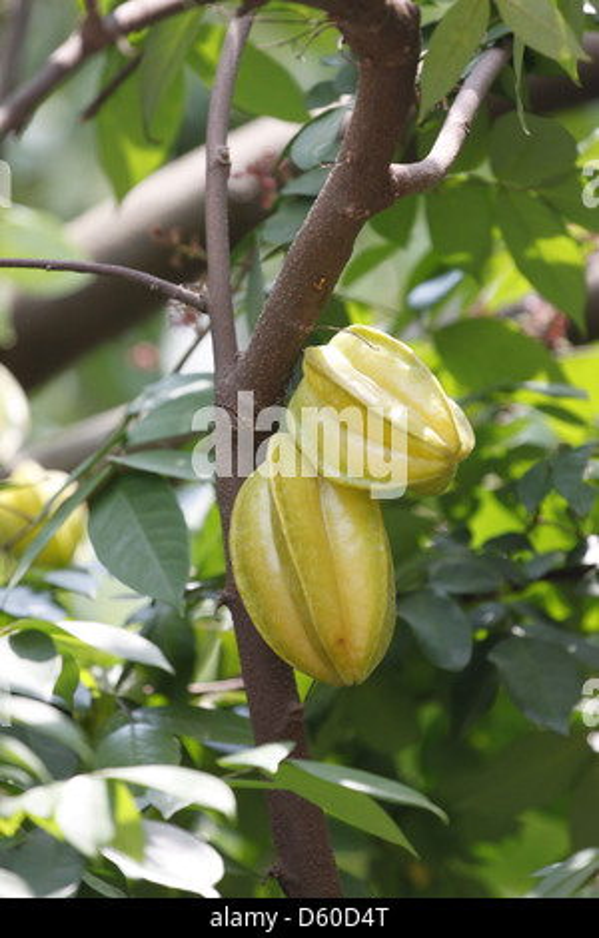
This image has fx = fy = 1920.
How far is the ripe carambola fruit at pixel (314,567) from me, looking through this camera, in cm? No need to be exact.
The ripe carambola fruit at pixel (314,567) sits about 71 cm away.

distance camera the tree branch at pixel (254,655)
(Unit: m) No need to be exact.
Depth: 0.75 m.

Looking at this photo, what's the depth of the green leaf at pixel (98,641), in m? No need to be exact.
0.72 m from the camera.

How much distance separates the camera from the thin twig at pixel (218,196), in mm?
It's about 812 mm away.

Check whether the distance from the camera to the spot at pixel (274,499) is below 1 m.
yes

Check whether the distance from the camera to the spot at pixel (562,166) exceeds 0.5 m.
yes

